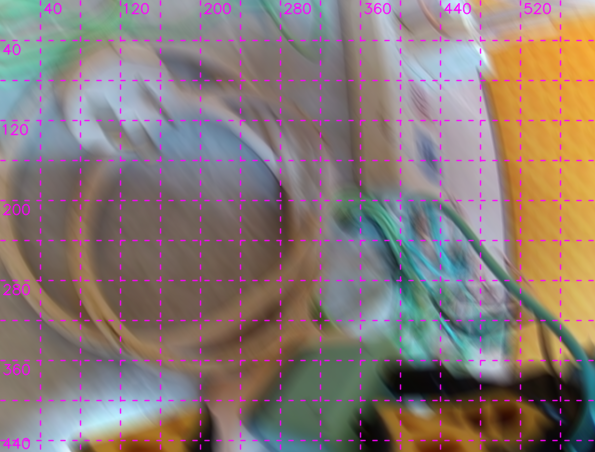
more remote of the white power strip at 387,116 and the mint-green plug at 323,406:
The white power strip.
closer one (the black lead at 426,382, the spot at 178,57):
The black lead at 426,382.
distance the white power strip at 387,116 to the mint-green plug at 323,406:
0.173 meters.
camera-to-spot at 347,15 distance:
0.233 meters.
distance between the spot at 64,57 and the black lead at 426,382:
0.156 meters.
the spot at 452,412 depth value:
0.104 meters.
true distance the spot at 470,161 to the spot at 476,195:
0.043 meters.
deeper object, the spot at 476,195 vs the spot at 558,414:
The spot at 476,195.
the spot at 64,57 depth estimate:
0.097 meters.
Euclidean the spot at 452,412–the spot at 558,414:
0.040 meters.
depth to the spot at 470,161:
0.420 meters.
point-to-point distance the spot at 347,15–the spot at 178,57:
0.155 meters.
